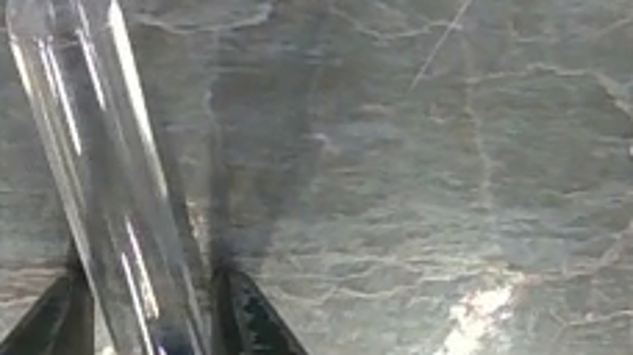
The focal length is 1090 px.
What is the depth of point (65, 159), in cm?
13.6
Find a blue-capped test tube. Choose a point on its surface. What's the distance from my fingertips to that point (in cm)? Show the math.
Where the fingertips would meet: at (148, 303), depth ≈ 14.9 cm
Blue-capped test tube: at (68, 26), depth ≈ 12.5 cm
Forward = object depth - fingertip depth = 12.5 - 14.9 = -2.4 cm
Right of the fingertips ≈ -0.9 cm
Down from the fingertips ≈ -3.5 cm
Straight-line distance = √(forward² + right² + down²) = √((-2.4)² + (-0.9)² + (-3.5)²) = 4.3 cm
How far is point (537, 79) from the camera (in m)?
0.130
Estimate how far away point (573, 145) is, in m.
0.136
